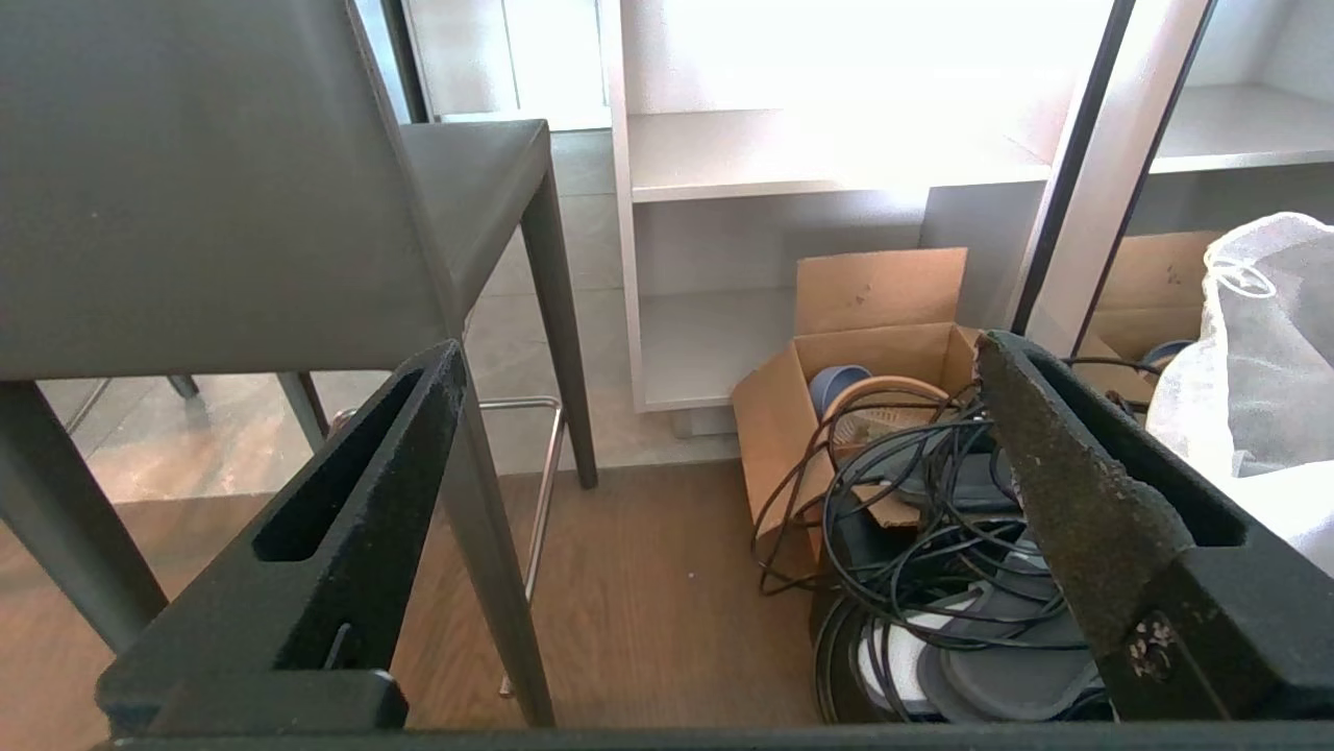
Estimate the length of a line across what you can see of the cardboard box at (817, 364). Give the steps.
Actual size ≈ 35.7 cm
Edge pixels: (735, 417), (962, 272)
Apparent size = √((962 − 735)² + (417 − 272)²) = 269 px
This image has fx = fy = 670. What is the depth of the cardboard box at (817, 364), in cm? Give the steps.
Distance from the camera = focal length × actual size / apparent size = 670 × 35.7 / 269 = 88.9 cm
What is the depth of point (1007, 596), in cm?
49.4
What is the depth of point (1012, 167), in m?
0.806
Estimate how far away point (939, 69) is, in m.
1.013
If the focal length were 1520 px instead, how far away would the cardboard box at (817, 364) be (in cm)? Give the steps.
Distance from the camera = focal length × actual size / apparent size = 1520 × 35.7 / 269 = 201.7 cm
